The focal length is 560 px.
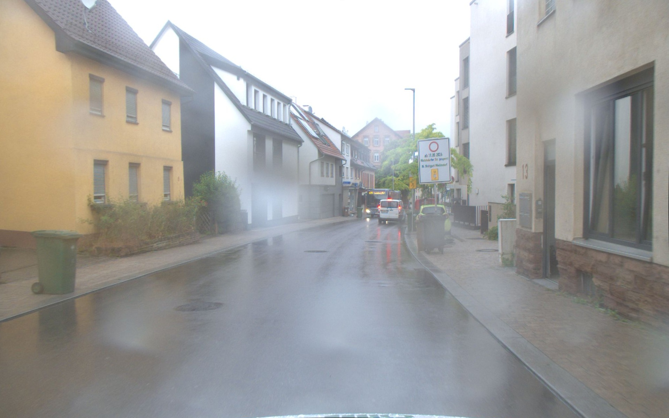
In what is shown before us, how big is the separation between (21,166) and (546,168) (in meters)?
14.1

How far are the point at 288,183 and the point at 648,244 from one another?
33422mm

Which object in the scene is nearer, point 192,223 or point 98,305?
point 98,305

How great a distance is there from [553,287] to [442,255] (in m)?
7.10

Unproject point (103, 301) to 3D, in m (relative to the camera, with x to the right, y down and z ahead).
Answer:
(-6.97, 2.68, 16.55)

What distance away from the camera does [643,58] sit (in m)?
7.07

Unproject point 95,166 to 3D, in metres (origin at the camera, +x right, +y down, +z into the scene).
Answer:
(-7.33, -1.12, 16.85)

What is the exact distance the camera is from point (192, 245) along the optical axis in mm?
21596

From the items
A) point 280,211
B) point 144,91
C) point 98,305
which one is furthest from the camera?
point 280,211

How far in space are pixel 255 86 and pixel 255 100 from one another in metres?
0.77

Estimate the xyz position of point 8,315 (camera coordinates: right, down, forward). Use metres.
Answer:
(-4.67, 1.48, 7.94)

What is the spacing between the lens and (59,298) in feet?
31.7

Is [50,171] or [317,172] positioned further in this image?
[317,172]

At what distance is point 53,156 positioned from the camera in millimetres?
15944

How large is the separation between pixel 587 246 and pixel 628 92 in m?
2.31

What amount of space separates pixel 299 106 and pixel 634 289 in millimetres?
56524

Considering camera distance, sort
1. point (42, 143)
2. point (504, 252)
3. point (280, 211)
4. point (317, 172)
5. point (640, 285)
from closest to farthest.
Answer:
point (640, 285), point (504, 252), point (42, 143), point (280, 211), point (317, 172)

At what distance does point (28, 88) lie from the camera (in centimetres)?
1605

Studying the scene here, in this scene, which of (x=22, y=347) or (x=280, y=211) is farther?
(x=280, y=211)

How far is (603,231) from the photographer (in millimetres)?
9030

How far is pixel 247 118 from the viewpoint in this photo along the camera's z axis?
31295 mm

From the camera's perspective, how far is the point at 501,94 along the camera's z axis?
103ft

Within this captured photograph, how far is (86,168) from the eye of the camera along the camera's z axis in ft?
53.4
